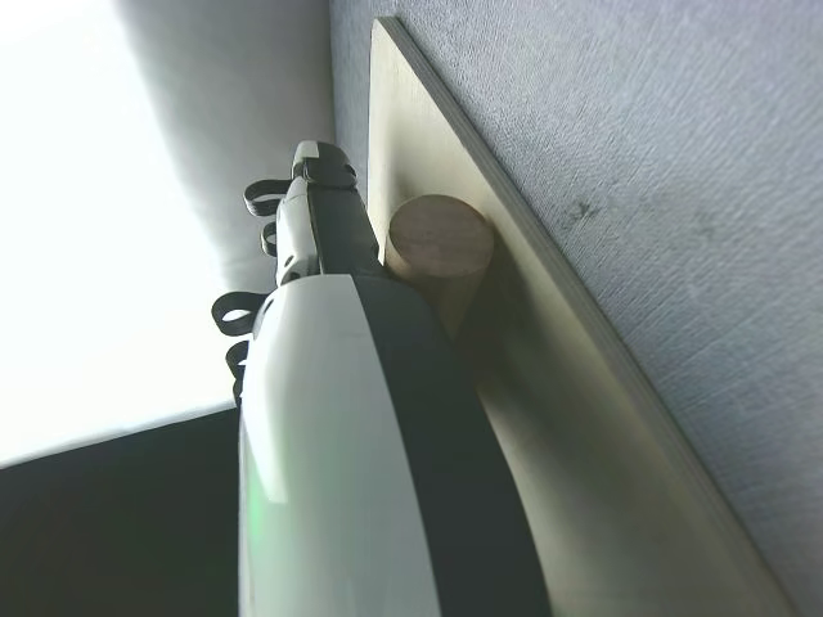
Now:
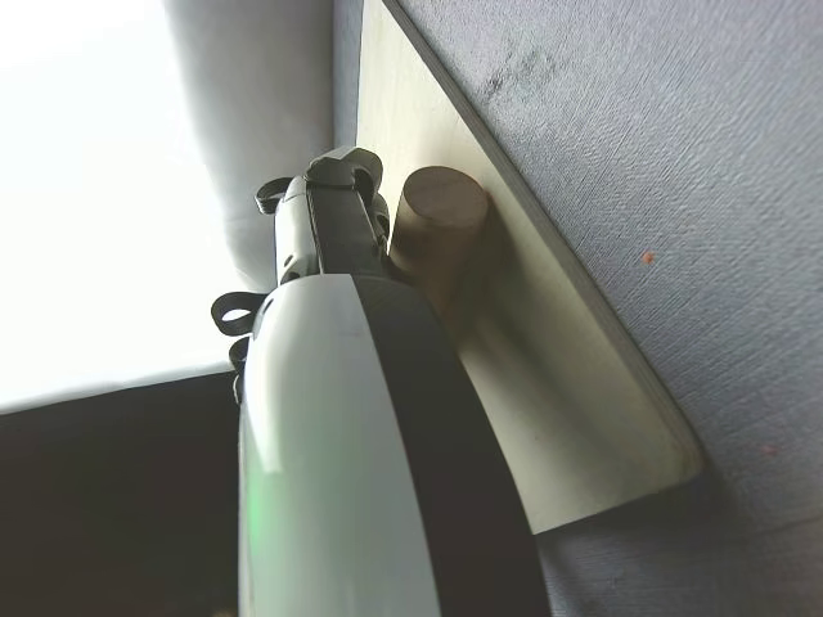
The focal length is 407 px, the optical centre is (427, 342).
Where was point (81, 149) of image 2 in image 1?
[50, 206]
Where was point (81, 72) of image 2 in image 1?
[36, 122]
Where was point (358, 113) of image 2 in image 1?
[364, 157]
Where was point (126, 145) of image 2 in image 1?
[100, 197]
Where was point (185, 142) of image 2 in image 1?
[167, 187]
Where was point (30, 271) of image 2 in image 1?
[13, 334]
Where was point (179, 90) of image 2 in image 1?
[153, 132]
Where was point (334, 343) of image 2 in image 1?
moved
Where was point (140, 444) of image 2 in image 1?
[151, 488]
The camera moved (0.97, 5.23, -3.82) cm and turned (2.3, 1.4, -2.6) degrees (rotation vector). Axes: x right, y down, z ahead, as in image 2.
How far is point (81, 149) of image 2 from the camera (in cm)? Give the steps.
In image 1: (50, 206)
Lens distortion: too large to triangulate
Depth by eye ≈ 28.1 cm
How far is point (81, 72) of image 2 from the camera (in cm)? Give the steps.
In image 1: (36, 122)
Lens distortion: too large to triangulate
Depth by eye ≈ 24.6 cm
